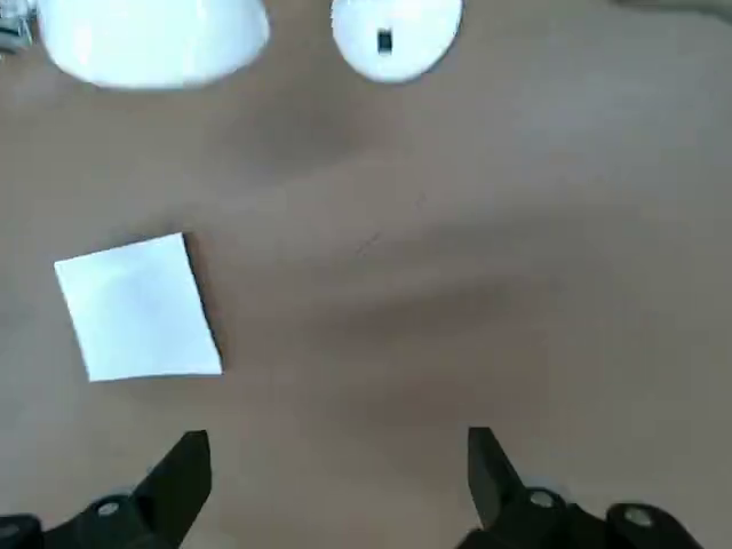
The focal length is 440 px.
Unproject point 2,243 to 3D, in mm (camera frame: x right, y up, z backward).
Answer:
(-639, 59, -771)

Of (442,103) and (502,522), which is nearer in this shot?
(502,522)

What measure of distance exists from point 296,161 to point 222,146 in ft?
0.36

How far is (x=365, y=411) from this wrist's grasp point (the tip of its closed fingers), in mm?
451

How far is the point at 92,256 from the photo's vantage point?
69.8cm

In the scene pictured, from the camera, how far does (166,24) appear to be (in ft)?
0.66

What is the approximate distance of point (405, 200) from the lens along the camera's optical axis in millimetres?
509

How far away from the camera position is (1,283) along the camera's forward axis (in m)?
0.80

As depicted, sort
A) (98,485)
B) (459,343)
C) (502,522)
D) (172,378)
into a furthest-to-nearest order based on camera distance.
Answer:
(98,485)
(172,378)
(459,343)
(502,522)

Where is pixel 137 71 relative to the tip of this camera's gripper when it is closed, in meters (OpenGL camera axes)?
(-0.099, 0.151, -0.050)

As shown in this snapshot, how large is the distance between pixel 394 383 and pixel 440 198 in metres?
0.24

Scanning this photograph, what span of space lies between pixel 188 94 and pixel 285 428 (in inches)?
18.83

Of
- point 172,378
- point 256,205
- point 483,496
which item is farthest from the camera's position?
point 172,378

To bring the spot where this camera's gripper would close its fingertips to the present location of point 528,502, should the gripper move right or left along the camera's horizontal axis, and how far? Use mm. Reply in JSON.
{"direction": "right", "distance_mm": 43}

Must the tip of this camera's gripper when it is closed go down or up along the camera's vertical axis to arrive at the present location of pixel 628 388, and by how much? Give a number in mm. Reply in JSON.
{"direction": "down", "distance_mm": 65}

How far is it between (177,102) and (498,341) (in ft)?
1.68

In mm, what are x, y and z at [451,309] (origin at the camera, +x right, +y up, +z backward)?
(98, -38, -519)

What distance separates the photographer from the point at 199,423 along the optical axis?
0.70 m

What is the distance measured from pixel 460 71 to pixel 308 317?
0.34 meters

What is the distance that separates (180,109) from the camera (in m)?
0.59

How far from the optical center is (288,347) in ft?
2.00

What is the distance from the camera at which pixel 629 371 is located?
467mm

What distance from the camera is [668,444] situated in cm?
46.9

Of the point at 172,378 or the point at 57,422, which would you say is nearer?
the point at 172,378

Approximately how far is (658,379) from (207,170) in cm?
59.0

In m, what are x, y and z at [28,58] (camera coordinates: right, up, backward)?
(-0.505, 0.324, -0.656)
